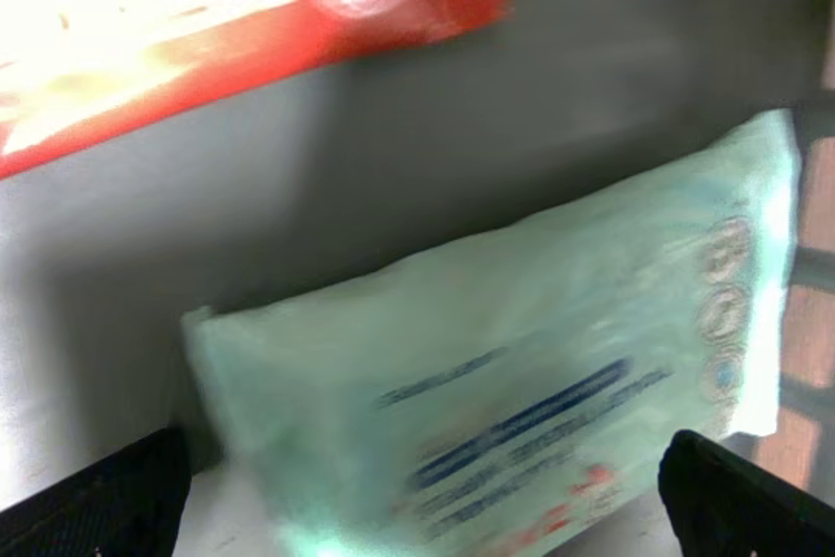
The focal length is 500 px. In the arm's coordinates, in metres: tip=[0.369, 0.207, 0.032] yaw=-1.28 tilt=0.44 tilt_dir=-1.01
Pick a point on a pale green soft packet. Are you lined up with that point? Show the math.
Pale green soft packet: pixel (452, 399)
Spot straight below the gripper: (414, 456)
Gap right in the picture ≈ 0.006 m
Gap up in the picture ≈ 0.013 m
Picture right, in the arm's axes = (cos(yaw), sin(yaw)) = (cos(-1.28), sin(-1.28)) = (0.287, -0.958)
Picture up, in the arm's axes = (-sin(yaw), cos(yaw)) = (0.958, 0.287)
Move = gap right × picture right + gap up × picture up = 0.006 × (0.287, -0.958) + 0.013 × (0.958, 0.287) = (0.014, -0.002) m
New position = tip + move = (0.369, 0.207) + (0.014, -0.002) = (0.383, 0.205) m
Length of the move = √(0.014² + (-0.002)²) = 0.014 m
Lined up (within 0.02 m)? 0.014 < 0.02, so yes
